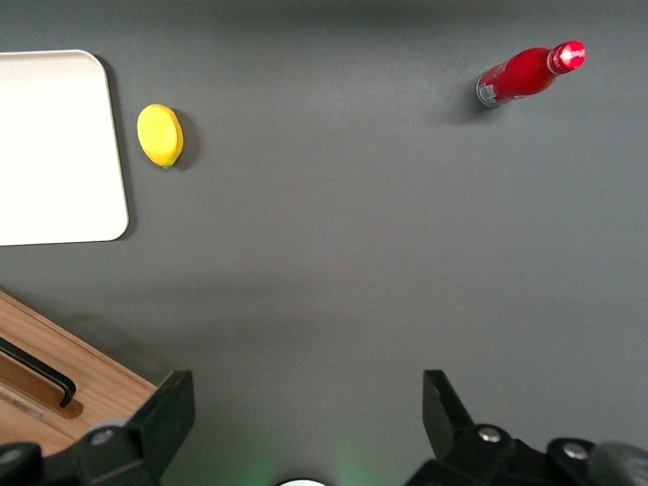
Q: Is it more than 0.4 m from the camera to the surface at (430, 152)? Yes or no?
A: Yes.
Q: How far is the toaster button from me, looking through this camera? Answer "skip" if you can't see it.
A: skip
Q: What's the range from the camera to the surface at (275, 86)?
A: 0.555 m.
